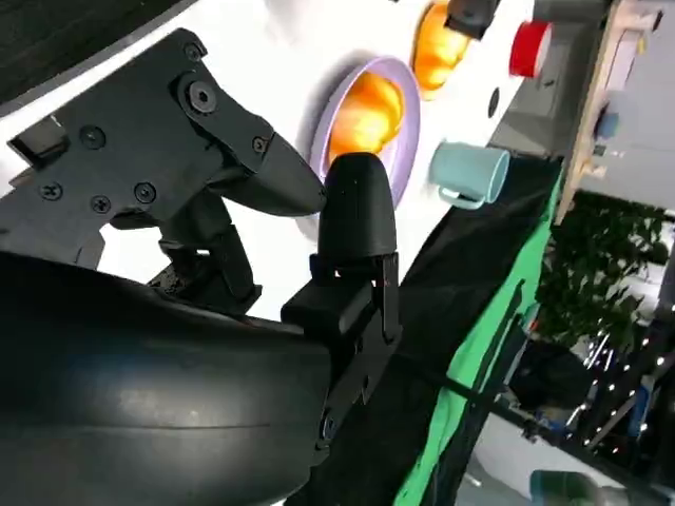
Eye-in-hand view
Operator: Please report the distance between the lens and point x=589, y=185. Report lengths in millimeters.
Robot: 2274 mm
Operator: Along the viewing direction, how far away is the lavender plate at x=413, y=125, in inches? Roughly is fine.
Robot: 19 in
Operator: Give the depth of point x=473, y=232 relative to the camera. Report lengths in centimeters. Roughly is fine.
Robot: 108 cm
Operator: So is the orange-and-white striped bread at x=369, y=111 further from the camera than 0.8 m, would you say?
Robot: No
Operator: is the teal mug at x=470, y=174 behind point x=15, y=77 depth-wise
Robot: No
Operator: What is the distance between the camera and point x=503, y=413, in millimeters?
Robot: 807 mm
